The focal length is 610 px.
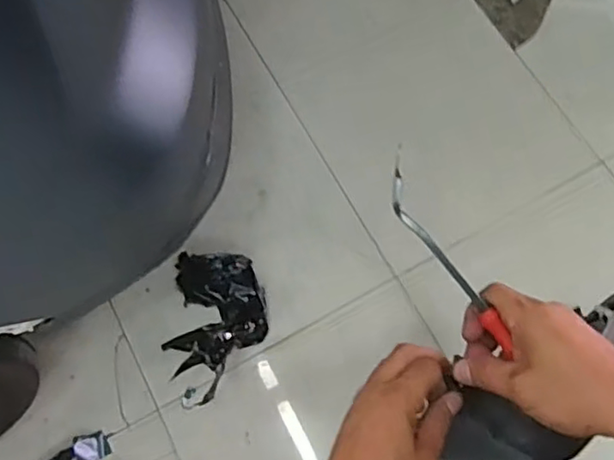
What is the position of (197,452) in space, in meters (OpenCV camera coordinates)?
(-0.228, 0.468, 1.309)

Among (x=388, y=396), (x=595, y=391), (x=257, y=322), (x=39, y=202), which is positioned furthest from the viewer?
(x=257, y=322)

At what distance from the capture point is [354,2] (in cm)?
176.3

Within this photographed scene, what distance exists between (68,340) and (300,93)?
93.3 centimetres

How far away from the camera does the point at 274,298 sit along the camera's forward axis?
139.6 cm

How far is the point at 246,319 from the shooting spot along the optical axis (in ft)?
4.437

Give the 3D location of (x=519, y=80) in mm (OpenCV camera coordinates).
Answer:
(553, -390, 1565)

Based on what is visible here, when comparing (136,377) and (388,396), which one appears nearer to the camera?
(388,396)

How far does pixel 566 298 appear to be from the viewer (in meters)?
1.385

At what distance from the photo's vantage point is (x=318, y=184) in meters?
1.541

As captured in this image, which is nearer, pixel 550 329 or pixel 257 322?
pixel 550 329

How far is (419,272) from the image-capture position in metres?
1.455

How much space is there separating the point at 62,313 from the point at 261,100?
78.6 cm

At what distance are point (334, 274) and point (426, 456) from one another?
106.1 cm

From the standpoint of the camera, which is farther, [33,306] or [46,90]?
[33,306]

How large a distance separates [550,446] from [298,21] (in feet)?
5.214

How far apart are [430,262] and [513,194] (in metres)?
0.264

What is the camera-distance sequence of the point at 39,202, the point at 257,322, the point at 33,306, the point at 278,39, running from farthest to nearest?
1. the point at 278,39
2. the point at 257,322
3. the point at 33,306
4. the point at 39,202

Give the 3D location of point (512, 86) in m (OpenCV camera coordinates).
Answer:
(0.535, -0.375, 1.570)

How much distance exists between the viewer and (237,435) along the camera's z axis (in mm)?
1305

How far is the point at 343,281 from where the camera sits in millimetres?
1445

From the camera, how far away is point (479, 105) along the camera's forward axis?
63.22 inches

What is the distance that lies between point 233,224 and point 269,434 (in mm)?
473
